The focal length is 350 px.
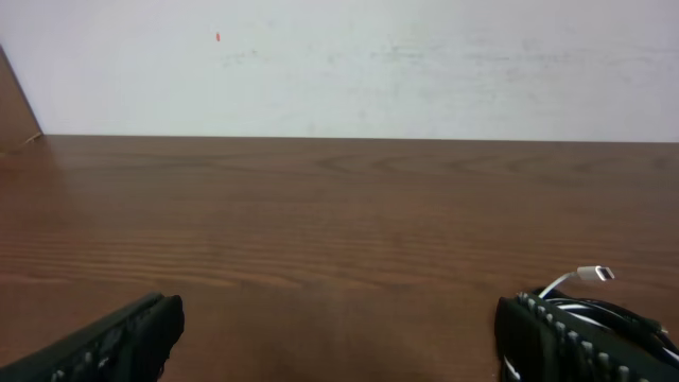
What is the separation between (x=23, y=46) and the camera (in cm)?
55.0

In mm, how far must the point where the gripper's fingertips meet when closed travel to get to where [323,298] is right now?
223

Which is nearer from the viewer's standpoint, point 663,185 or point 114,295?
point 114,295

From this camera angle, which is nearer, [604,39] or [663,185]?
[663,185]

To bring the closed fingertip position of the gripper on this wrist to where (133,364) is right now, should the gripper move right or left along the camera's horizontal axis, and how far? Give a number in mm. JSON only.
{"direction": "left", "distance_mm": 42}

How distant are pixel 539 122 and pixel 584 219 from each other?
0.242 m

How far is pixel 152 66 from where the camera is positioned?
0.560 meters

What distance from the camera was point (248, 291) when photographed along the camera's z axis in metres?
0.315

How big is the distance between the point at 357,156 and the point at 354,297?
0.287 m

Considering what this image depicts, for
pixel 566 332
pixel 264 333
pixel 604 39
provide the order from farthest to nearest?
pixel 604 39 > pixel 264 333 > pixel 566 332

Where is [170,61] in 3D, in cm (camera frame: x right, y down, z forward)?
(-27.9, -21.2, 55.5)

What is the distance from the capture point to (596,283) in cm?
32.6

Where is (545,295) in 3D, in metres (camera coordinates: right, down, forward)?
(0.175, 0.089, 0.293)

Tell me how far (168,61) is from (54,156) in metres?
0.237

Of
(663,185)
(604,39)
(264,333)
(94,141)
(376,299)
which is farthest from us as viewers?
(94,141)

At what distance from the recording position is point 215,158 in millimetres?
543

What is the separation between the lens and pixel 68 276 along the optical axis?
1.078 ft

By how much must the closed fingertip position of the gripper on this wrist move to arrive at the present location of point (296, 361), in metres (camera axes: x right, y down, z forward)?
(-0.033, 0.094, 0.163)

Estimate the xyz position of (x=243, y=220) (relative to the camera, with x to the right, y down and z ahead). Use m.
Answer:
(-0.116, 0.034, 0.407)

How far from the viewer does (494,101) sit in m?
0.577

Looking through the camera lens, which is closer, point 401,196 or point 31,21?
point 401,196

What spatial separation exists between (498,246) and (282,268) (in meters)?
0.229

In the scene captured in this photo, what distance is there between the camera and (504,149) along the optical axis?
58.3 centimetres

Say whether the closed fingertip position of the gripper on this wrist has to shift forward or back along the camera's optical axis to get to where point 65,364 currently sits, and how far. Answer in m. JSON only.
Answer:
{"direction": "back", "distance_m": 0.037}

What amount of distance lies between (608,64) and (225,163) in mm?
626

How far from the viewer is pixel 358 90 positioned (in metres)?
0.573

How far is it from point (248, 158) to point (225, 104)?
0.391 ft
